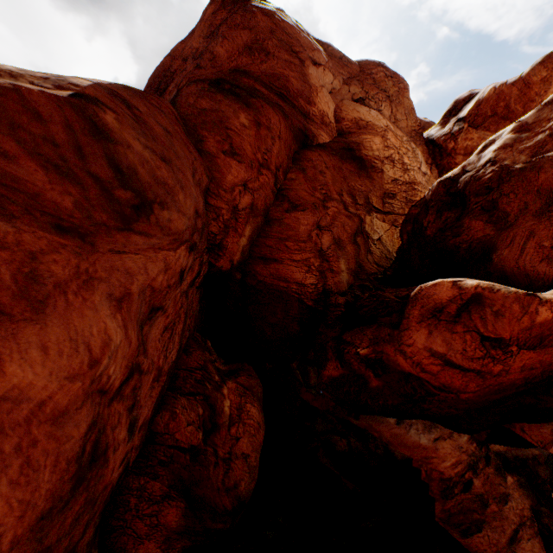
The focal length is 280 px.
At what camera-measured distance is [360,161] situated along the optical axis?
1723 cm

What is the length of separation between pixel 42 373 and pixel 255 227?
11.6 metres

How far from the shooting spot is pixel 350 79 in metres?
23.7

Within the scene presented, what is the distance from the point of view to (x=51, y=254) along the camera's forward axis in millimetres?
6996

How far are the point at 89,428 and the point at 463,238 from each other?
13487 millimetres

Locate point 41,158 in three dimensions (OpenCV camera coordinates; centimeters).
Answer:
(-637, -319, 748)

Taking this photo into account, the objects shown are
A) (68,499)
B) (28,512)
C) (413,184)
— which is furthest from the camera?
(413,184)

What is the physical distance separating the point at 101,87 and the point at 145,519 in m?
15.4

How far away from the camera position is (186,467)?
10.9 m

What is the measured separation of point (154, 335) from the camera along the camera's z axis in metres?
10.2

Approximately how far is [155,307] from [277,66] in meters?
15.9

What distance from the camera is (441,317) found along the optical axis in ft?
27.0

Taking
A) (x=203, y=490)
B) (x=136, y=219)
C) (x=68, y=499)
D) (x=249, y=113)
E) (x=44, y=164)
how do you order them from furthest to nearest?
(x=249, y=113) → (x=203, y=490) → (x=136, y=219) → (x=44, y=164) → (x=68, y=499)

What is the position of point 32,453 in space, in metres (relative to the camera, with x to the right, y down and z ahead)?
(-5.28, 3.82, 5.98)

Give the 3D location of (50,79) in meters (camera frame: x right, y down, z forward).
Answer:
(-7.46, -6.52, 9.13)

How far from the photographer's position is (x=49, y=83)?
894cm

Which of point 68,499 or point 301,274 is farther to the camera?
point 301,274

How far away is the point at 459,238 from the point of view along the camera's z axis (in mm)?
10648

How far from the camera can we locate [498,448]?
47.5 ft

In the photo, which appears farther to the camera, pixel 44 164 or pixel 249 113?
pixel 249 113

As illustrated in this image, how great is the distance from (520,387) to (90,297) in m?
13.7

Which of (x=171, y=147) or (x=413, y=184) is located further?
(x=413, y=184)

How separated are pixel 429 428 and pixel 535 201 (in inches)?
402
